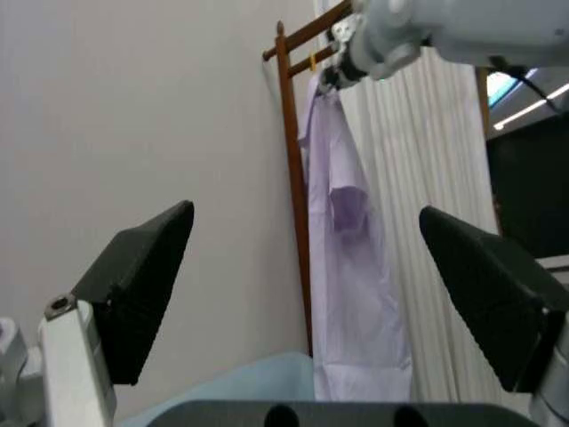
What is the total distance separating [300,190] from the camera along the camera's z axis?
98.4 cm
